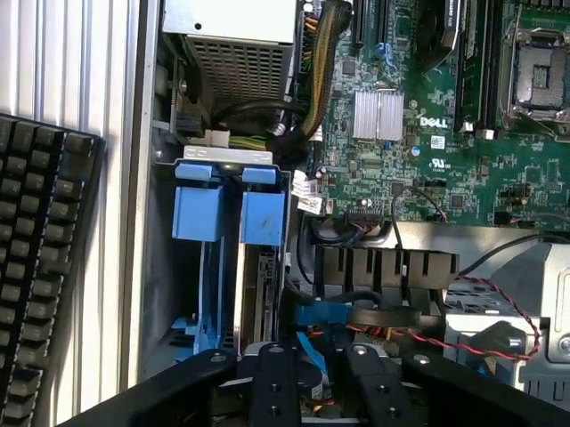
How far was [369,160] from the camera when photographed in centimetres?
32.1

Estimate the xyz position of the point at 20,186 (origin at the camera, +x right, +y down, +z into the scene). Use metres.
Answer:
(-0.221, -0.026, 0.291)

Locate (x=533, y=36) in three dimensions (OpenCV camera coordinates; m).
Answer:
(0.233, -0.170, 0.326)

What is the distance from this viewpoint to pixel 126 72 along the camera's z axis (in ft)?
1.079

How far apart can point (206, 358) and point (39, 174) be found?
10.72 inches

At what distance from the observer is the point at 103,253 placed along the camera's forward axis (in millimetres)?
334

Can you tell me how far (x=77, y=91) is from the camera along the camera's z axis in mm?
326

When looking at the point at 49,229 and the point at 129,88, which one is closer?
the point at 49,229

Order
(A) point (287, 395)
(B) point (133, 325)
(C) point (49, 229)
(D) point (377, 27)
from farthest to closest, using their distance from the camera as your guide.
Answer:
(D) point (377, 27)
(C) point (49, 229)
(B) point (133, 325)
(A) point (287, 395)

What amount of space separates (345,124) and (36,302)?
0.310 meters

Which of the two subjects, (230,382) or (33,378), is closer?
(230,382)

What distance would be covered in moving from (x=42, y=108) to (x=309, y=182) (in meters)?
0.266

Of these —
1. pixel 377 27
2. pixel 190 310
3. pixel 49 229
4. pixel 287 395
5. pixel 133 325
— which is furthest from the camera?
pixel 377 27

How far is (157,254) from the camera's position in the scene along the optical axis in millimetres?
181

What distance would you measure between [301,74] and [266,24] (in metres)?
0.135

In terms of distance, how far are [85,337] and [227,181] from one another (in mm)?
254

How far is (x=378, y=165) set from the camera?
32.2 centimetres

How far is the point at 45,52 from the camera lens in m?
0.324

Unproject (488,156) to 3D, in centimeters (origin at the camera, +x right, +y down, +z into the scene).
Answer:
(19.3, -5.8, 32.8)

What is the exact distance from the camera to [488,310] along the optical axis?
10.26 inches

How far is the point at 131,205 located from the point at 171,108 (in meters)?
0.063

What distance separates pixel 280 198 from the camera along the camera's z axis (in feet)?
0.589

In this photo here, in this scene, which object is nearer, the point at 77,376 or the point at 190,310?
the point at 190,310
